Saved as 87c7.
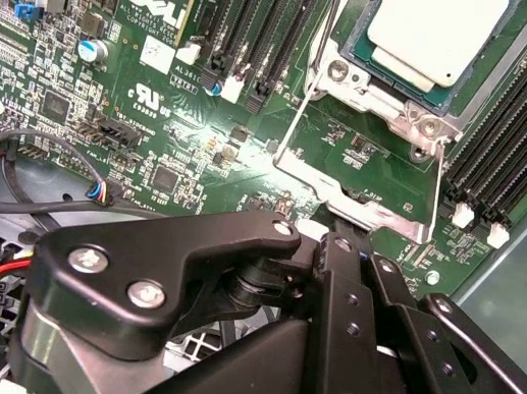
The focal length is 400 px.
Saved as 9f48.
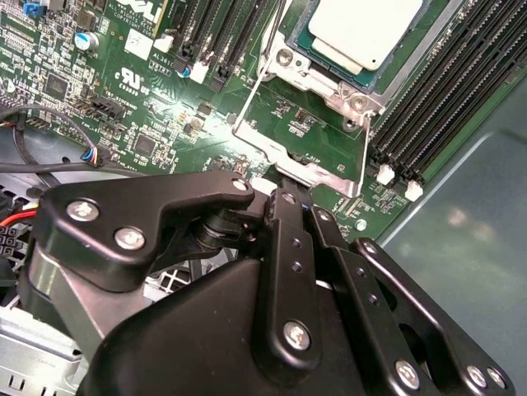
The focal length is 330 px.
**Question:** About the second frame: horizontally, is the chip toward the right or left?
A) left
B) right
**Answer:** A)

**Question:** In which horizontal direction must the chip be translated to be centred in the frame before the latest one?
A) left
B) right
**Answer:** B)

